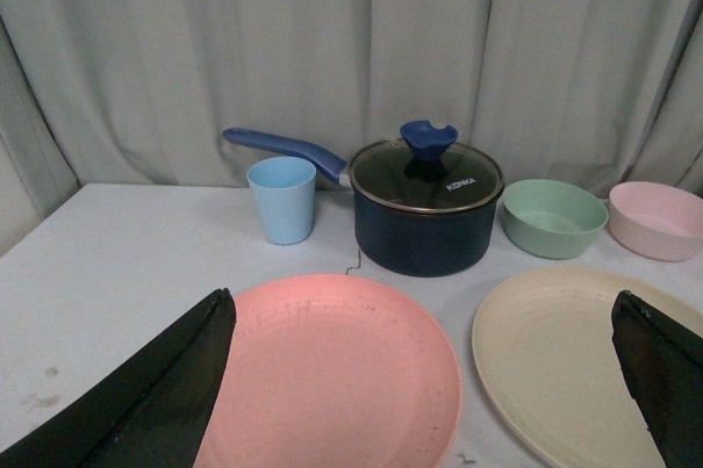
Tell me whether the hand should shift up or down, as the wrist camera sees it, to point at the pink plate at (331, 374).
Answer: Nudge it down.
So how far away from us is the pink plate at (331, 374) in this picture?
Answer: It's 0.388 m away.
To get my fingers lined up with the pink plate at (331, 374), which way and how far do I move sideways?
Answer: 0.042 m to the left or so.
